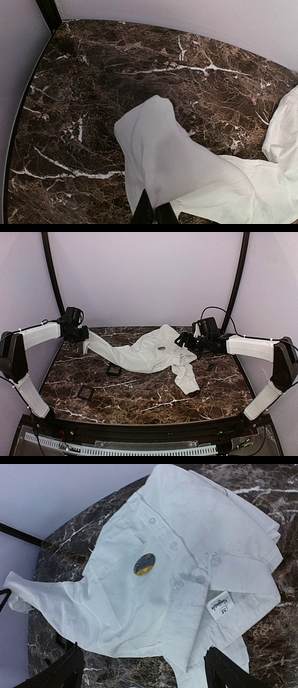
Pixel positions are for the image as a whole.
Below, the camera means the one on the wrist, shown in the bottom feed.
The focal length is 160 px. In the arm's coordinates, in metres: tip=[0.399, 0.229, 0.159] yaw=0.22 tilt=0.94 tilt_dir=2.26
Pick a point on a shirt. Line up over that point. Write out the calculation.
Shirt: at (186, 534)
Spot straight below the gripper: (190, 645)
Gap right in the picture ≈ 0.010 m, ignoring height (the point only appears left of the landing spot because of the viewpoint)
Gap up in the picture ≈ 0.149 m
Picture right, in the arm's axes = (cos(yaw), sin(yaw)) = (cos(0.22), sin(0.22)) = (0.976, 0.218)
Picture up, in the arm's axes = (-sin(yaw), cos(yaw)) = (-0.218, 0.976)
Move = gap right · picture right + gap up · picture up = 0.010 · (0.976, 0.218) + 0.149 · (-0.218, 0.976) = (-0.023, 0.148) m
Goal = tip + move = (0.399, 0.229) + (-0.023, 0.148) = (0.376, 0.377) m
Length of the move = √((-0.023)² + 0.148²) = 0.150 m
Lined up before moving (within 0.02 m)? 0.150 ≥ 0.02, so no
